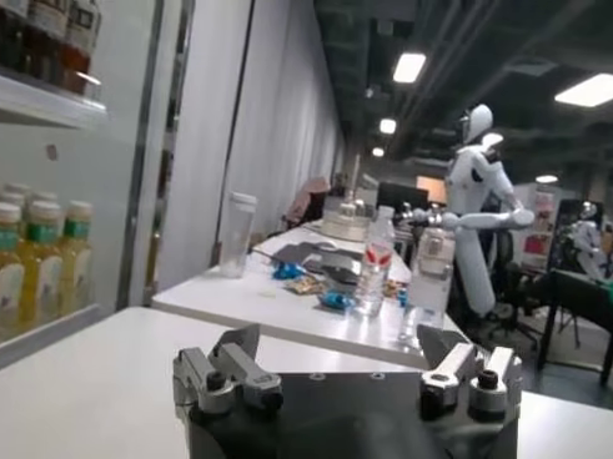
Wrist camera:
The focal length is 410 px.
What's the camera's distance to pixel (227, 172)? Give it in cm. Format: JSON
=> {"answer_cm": 321.9}
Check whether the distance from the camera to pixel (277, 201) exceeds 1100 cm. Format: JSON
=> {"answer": false}
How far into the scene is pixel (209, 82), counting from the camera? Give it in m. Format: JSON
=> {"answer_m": 2.593}
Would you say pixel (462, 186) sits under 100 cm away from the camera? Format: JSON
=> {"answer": false}
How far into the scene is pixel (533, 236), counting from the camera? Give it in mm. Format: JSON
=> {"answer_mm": 5039}
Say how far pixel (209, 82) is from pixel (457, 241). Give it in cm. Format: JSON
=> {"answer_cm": 177.1}
